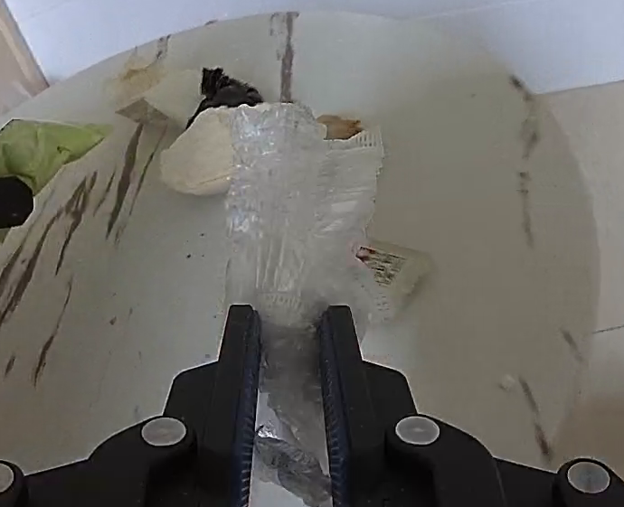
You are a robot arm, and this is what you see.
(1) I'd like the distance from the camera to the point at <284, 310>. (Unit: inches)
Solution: 5.0 inches
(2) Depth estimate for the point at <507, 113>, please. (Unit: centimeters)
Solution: 28.3 centimeters
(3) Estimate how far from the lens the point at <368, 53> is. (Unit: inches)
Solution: 14.7 inches
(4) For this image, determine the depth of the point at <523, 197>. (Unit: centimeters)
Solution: 23.8 centimeters
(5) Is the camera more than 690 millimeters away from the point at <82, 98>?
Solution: No
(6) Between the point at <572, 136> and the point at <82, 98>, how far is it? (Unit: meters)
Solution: 1.206 meters
